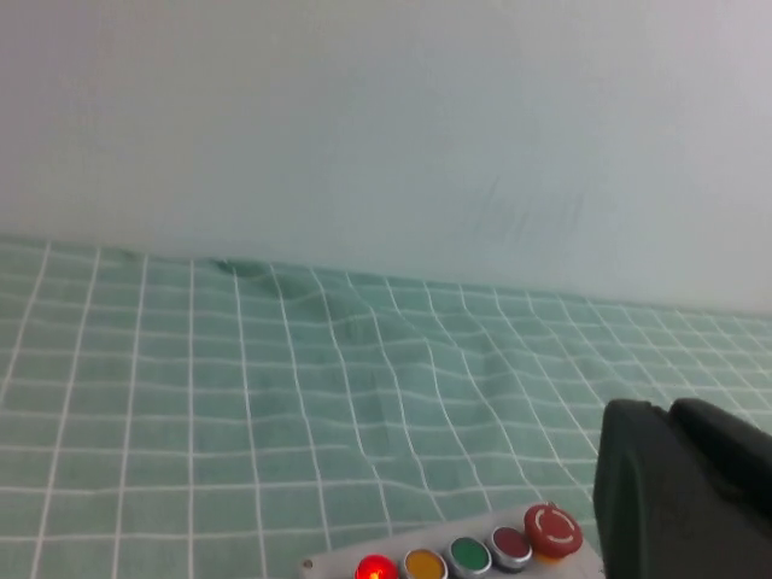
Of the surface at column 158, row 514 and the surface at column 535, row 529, the surface at column 535, row 529 is higher.
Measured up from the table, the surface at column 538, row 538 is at 78 mm.
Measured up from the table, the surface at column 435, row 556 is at 74 mm.
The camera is 421 mm above the table.
